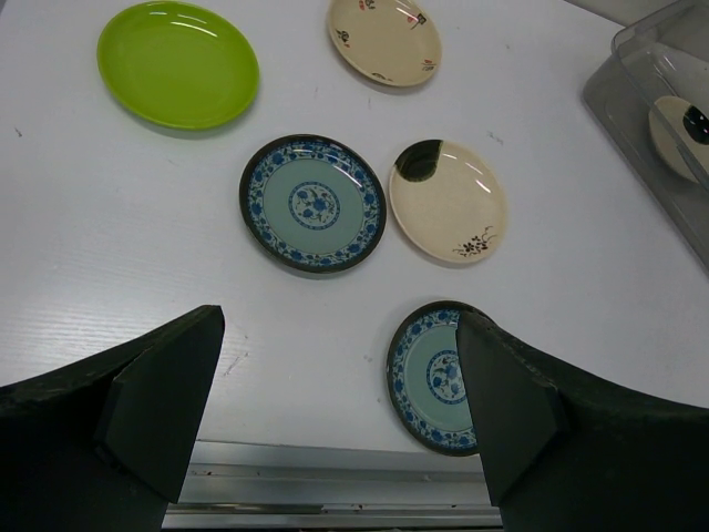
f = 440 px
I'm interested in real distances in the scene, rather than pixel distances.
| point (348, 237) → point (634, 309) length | 389 mm |
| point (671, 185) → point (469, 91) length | 328 mm |
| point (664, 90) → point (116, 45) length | 810 mm |
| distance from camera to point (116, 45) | 418 mm |
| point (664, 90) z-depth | 718 mm |
